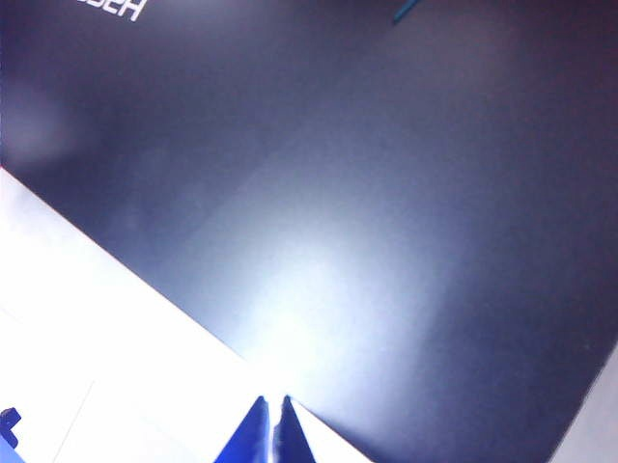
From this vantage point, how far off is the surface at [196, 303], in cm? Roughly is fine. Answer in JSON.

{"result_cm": 12}

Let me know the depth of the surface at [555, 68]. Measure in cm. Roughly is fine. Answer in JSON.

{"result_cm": 10}

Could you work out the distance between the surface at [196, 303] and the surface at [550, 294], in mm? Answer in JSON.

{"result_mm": 87}

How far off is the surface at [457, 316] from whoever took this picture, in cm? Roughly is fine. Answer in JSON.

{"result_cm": 10}

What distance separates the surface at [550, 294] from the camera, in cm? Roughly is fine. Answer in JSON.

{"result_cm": 9}

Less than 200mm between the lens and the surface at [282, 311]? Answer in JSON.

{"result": true}

